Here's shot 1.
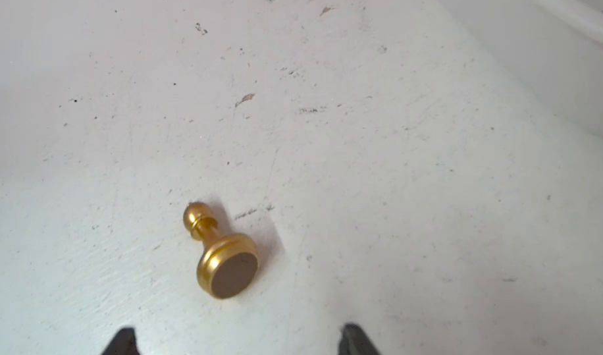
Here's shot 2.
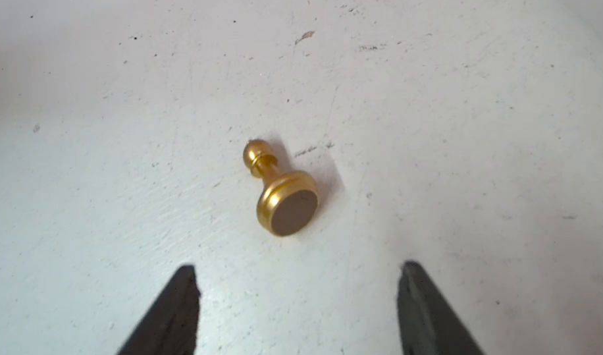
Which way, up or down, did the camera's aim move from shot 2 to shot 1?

Up.

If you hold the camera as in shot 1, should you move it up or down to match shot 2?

Down.

